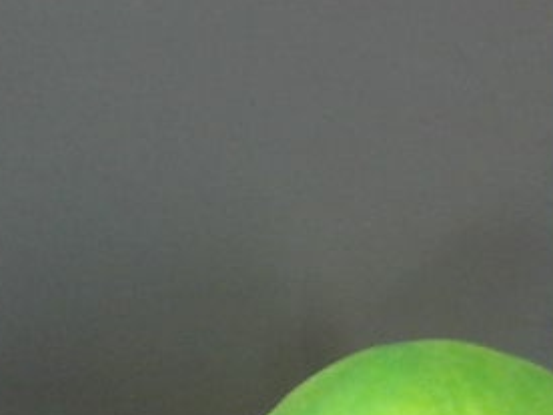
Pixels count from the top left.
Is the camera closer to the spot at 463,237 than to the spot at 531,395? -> no
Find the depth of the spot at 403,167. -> 0.207m
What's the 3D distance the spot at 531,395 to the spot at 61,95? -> 0.123m
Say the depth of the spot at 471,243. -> 0.207m
